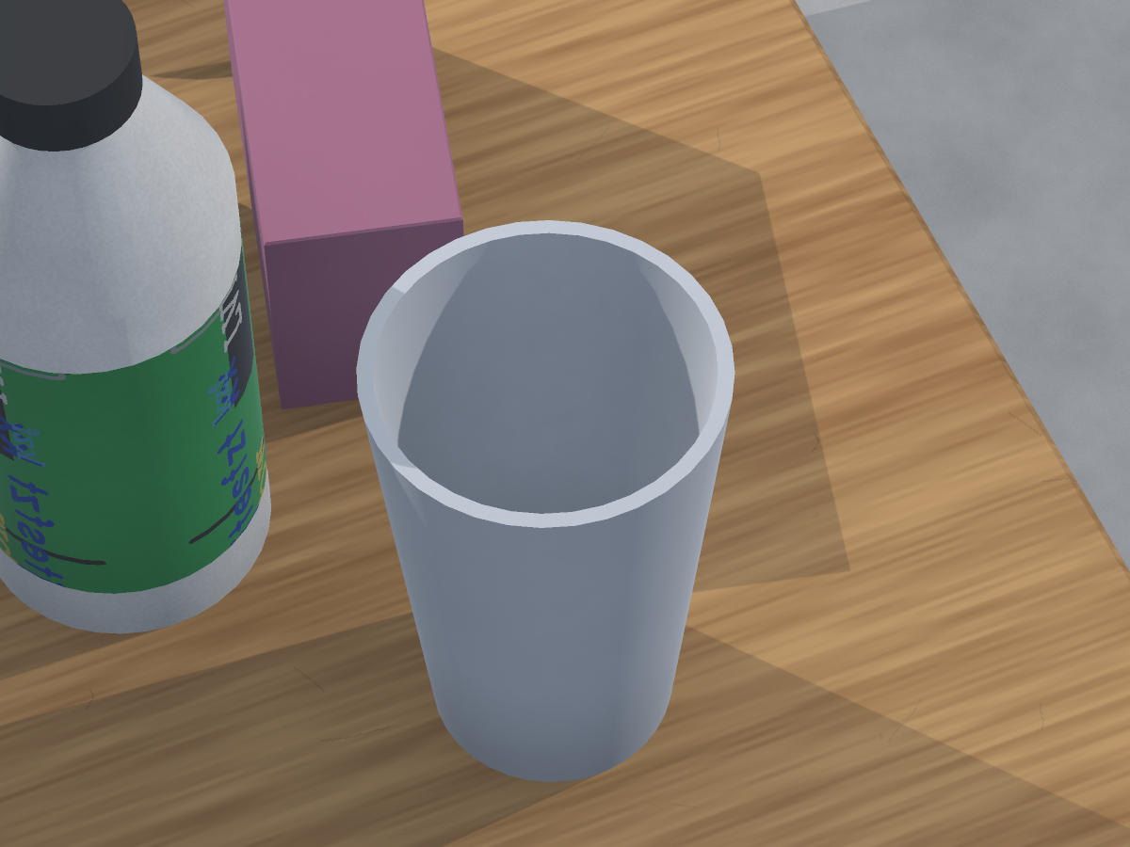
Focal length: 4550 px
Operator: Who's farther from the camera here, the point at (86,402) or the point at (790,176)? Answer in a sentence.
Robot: That's the point at (790,176).
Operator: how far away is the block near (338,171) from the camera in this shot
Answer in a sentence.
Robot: The depth is 35.7 inches.
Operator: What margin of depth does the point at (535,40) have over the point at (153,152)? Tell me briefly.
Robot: Around 7.0 inches deeper.
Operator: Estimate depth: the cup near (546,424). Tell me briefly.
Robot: About 34.6 inches.
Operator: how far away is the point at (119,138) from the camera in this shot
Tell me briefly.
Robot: Roughly 32.1 inches.
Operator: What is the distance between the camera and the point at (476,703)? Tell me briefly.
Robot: Somewhere near 34.3 inches.
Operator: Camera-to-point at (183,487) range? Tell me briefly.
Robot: 34.6 inches.
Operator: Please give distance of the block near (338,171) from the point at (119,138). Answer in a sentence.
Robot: I'd say 3.9 inches.
